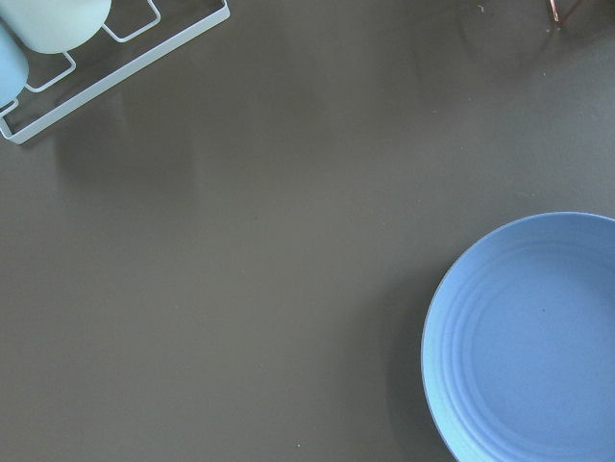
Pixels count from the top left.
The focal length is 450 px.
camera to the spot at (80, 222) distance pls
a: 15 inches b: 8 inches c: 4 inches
a: 15 inches

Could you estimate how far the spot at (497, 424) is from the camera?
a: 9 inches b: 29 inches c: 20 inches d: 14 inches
d: 14 inches

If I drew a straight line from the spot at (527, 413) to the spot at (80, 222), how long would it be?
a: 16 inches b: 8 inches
a: 16 inches

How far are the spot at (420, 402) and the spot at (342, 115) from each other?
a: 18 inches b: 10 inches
b: 10 inches

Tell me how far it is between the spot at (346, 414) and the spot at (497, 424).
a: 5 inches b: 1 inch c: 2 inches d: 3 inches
a: 5 inches

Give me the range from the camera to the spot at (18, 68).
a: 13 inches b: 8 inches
a: 13 inches

